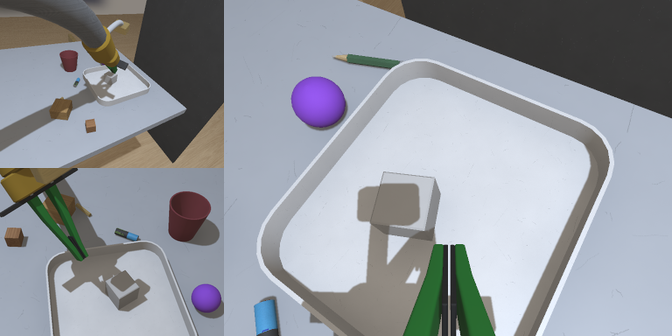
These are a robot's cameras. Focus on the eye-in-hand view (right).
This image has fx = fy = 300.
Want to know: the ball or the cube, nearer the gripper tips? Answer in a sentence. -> That's the cube.
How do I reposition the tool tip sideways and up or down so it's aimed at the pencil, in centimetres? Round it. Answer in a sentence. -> Adjust 9 centimeters to the left and 10 centimeters up.
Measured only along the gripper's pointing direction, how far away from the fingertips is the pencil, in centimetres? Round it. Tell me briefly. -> Still 23 centimeters.
